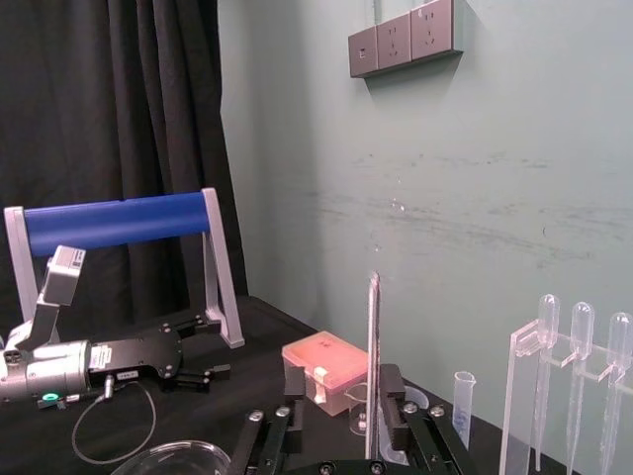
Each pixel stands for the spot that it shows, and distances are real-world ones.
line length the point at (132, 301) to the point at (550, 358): 1147mm
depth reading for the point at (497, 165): 673mm
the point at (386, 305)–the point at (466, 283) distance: 246mm
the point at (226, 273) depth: 683mm
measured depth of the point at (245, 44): 1268mm
